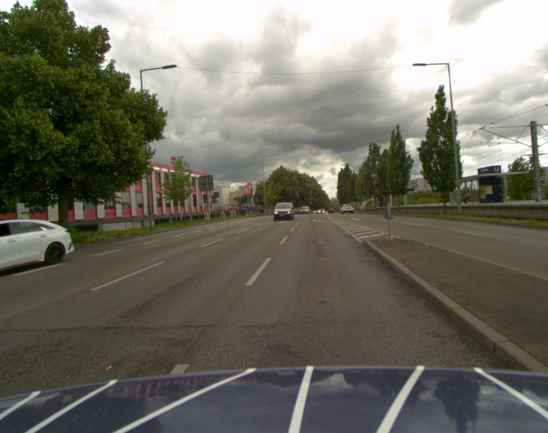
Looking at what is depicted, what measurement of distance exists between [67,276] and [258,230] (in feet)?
40.5

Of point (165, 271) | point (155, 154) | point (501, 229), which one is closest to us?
point (165, 271)

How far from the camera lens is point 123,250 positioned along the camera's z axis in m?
14.0

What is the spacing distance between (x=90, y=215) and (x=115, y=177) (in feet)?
60.7

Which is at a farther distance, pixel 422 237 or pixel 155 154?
pixel 155 154

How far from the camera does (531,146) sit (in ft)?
76.4

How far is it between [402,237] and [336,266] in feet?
21.7

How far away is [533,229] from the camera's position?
1335 cm

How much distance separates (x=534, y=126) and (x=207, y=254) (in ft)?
88.0

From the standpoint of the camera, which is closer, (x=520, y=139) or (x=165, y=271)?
(x=165, y=271)

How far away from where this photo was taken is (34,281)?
8.76 metres

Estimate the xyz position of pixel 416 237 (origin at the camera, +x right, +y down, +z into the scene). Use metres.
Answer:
(6.13, 0.87, 13.31)

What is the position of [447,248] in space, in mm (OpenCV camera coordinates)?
(5647, 1052, 10007)

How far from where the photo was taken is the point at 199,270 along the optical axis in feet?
28.7

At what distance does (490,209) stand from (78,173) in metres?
30.2

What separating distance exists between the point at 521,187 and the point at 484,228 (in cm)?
3679

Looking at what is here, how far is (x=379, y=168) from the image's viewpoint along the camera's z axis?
40319 mm

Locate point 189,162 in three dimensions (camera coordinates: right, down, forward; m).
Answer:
(-13.55, -9.12, 56.50)

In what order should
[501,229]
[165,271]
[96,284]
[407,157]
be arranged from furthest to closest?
[407,157]
[501,229]
[165,271]
[96,284]

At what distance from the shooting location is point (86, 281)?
8339 mm

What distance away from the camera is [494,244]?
10.2 m

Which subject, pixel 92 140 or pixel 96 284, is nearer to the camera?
pixel 96 284

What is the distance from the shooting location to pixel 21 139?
1296cm
